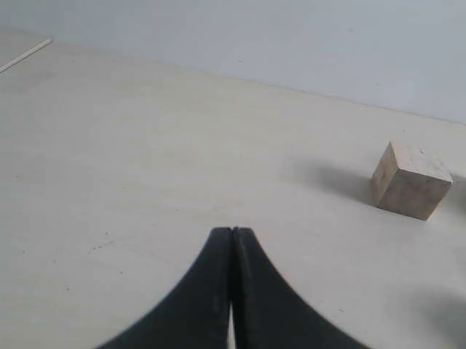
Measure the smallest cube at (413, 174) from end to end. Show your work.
Physical size ≈ 7.8 cm
Edge pixels: (402, 214), (421, 148)
Size in pixels = sqrt((421 - 402)^2 + (214 - 148)^2) = 69 px
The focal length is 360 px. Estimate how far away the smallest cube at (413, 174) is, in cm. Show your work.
Distance from the camera = focal length * physical size / size in pixels = 360 * 7.8 / 69 = 40.7 cm
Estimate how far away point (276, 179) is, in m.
0.434
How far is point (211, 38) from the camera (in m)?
0.644
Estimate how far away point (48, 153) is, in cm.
41.2
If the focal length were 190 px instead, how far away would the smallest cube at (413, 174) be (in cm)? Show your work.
Distance from the camera = focal length * physical size / size in pixels = 190 * 7.8 / 69 = 21.5 cm
